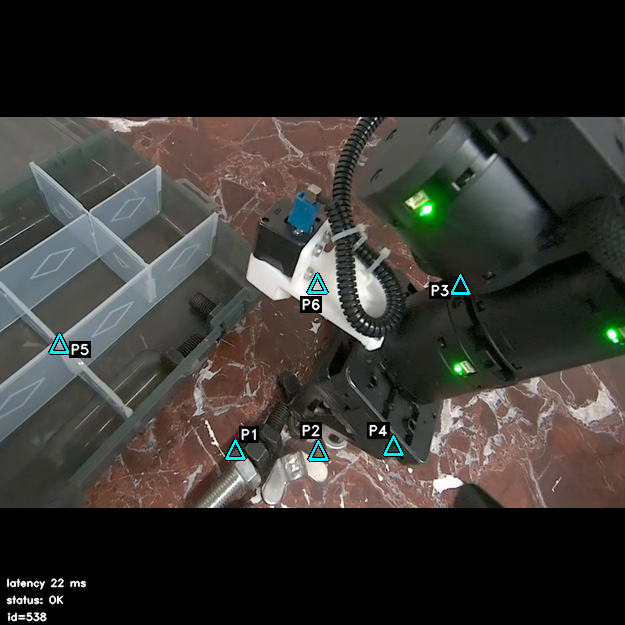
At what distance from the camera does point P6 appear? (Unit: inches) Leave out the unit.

8

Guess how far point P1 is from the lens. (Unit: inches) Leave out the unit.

10

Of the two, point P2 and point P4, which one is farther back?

point P2

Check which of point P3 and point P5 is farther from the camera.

point P5

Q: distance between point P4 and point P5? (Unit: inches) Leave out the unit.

8

